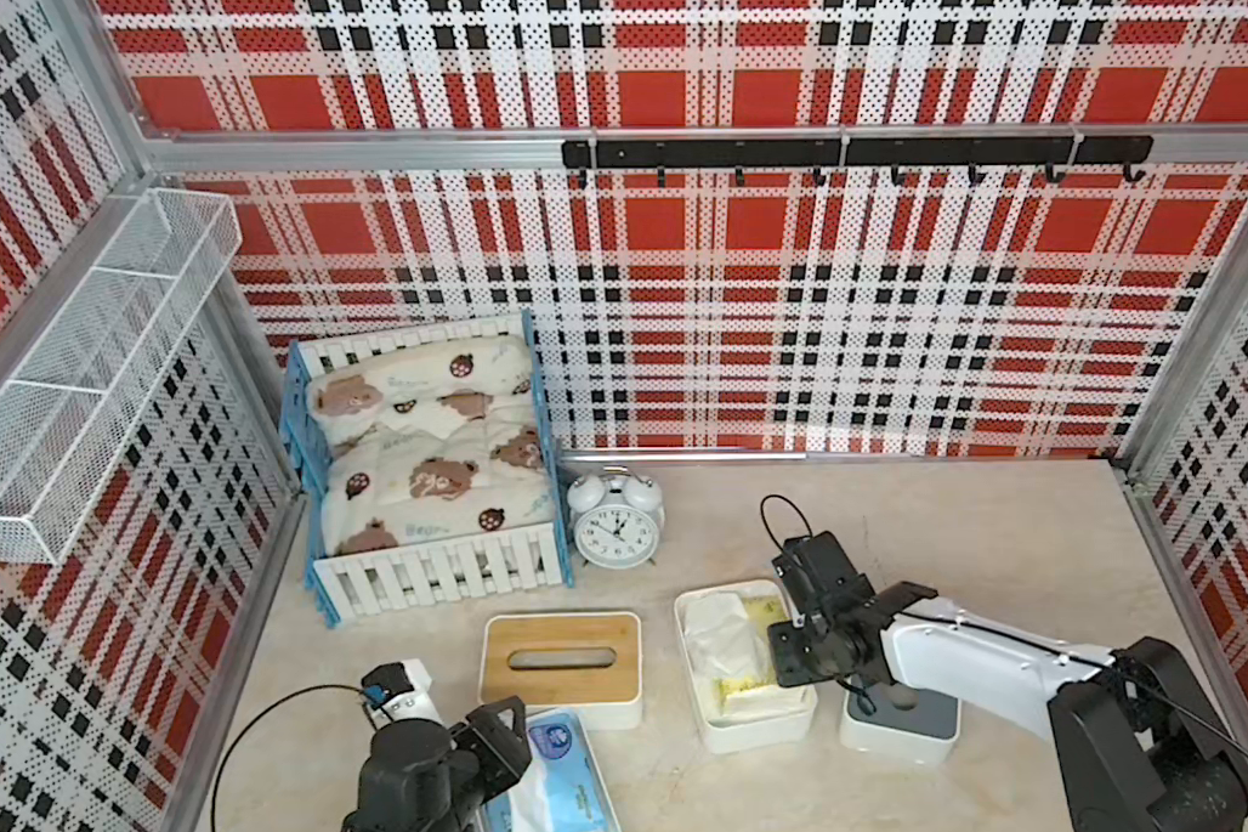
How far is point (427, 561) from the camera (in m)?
1.028
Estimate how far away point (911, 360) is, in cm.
117.3
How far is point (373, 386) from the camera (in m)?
1.093
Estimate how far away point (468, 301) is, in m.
1.105
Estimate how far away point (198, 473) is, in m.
1.058
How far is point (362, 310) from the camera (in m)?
1.121
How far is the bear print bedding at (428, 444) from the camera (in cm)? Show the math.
True size: about 24.0 cm
Opposite edges: (412, 350), (443, 538)
Apparent size = sqrt((443 - 412)^2 + (538 - 350)^2) = 191 px
Focal length: about 890 px
Depth = focal length * true size / apparent size = 890 * 24.0 / 191 = 111.8 cm
